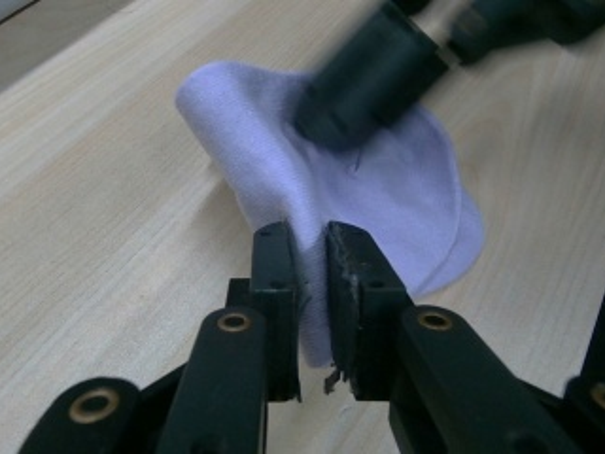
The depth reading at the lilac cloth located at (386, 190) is 13.3 cm.
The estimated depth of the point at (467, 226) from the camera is 14.9 cm.
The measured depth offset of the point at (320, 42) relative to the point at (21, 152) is 5.2 cm.
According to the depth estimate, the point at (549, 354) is 14.3 cm from the camera.
